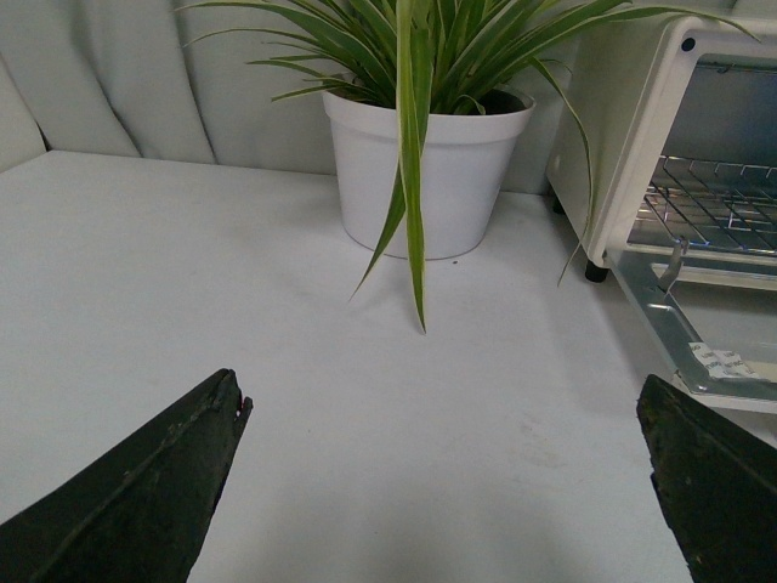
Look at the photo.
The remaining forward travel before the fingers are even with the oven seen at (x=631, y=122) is eleven inches.
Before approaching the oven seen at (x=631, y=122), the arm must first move six inches right and zero inches up.
